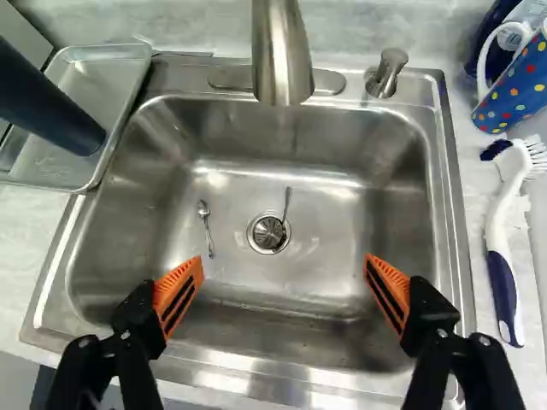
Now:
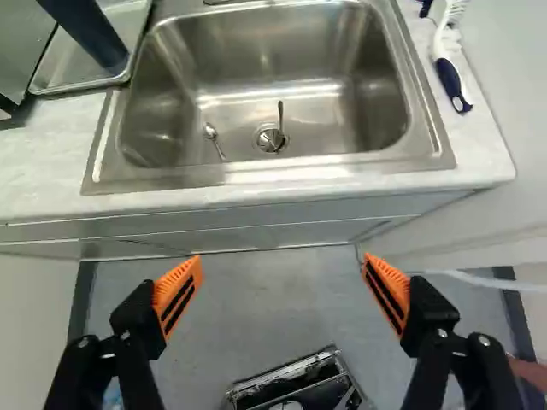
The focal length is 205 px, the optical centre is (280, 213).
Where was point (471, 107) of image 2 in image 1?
[521, 347]
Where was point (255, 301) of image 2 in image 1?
hidden
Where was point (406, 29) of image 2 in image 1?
[457, 178]
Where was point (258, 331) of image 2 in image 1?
hidden
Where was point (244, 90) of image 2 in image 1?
[248, 166]
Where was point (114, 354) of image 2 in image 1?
on the gripper
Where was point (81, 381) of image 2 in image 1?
on the gripper
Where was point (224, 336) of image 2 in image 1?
hidden
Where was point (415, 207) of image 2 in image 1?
hidden
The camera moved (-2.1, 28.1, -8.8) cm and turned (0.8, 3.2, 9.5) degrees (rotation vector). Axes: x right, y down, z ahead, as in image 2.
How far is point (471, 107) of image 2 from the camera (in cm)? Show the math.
In image 1: (521, 347)
Lens distortion: too large to triangulate
Depth by eye ≈ 32.1 cm
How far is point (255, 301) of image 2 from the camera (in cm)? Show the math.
In image 1: hidden, so can't triangulate
Depth by eye ≈ 109.9 cm
